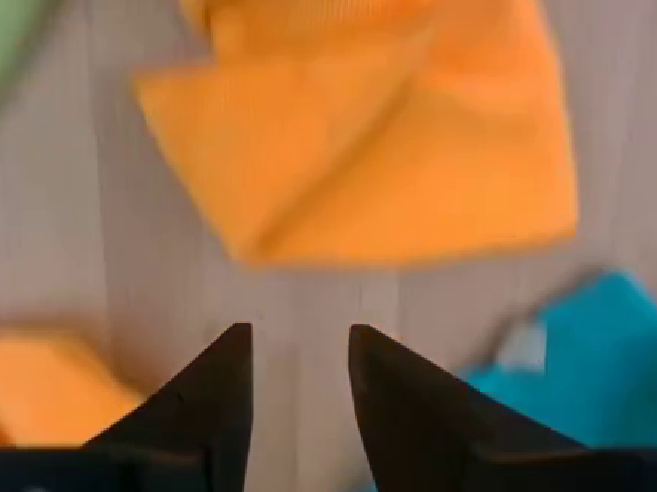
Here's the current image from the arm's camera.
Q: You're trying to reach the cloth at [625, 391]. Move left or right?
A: right
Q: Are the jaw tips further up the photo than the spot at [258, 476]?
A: yes
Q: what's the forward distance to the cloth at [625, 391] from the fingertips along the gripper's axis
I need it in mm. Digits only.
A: 90
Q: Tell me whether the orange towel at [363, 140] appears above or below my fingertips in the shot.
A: above
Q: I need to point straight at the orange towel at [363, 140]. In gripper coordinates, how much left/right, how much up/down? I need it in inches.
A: 1.1 right, then 1.4 up
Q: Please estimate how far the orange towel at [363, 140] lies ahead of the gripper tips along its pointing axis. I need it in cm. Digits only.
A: 10.0
